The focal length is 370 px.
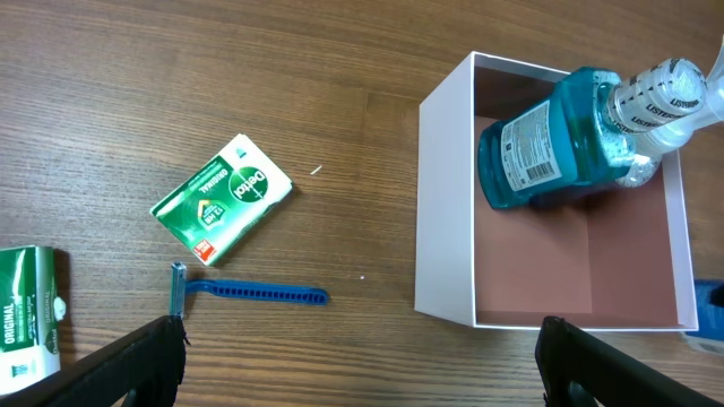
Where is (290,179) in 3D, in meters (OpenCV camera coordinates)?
(-0.060, -0.021, 0.306)

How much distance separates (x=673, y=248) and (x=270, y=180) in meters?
0.320

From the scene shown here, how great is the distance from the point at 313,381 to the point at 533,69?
0.955 ft

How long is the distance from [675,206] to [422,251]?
20.5 centimetres

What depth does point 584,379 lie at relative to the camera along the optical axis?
75 millimetres

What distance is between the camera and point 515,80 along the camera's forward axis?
290 millimetres

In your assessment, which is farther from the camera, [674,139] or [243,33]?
[243,33]

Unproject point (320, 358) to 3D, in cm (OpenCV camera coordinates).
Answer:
(-3.2, 12.1, 28.7)

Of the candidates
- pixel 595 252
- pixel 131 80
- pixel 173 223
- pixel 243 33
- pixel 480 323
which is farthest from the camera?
pixel 595 252

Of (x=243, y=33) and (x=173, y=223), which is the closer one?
(x=173, y=223)

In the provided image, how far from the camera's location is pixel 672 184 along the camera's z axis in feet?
0.966

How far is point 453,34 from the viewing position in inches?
14.70

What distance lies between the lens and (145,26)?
0.298 metres

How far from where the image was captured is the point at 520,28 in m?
0.398

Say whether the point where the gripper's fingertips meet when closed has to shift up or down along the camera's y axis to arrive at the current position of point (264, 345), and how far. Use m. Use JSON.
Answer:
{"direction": "down", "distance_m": 0.073}

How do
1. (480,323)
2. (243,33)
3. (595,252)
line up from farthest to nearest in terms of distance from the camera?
1. (595,252)
2. (243,33)
3. (480,323)

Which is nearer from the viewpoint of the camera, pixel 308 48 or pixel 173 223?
pixel 173 223

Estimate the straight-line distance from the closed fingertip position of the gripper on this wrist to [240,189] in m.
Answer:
0.198

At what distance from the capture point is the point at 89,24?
0.944ft

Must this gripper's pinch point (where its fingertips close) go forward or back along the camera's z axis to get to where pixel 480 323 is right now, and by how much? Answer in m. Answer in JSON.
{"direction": "forward", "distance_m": 0.133}

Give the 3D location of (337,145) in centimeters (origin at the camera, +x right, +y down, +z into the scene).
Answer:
(-2.1, -5.2, 32.1)

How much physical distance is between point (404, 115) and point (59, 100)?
276 mm

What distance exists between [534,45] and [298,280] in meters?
0.351

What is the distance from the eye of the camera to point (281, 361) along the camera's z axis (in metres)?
0.280

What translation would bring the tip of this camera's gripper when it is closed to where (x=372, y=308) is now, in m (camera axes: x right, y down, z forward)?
(0.010, 0.052, 0.209)

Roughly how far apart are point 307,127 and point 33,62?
208 millimetres

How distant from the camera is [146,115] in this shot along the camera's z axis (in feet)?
0.939
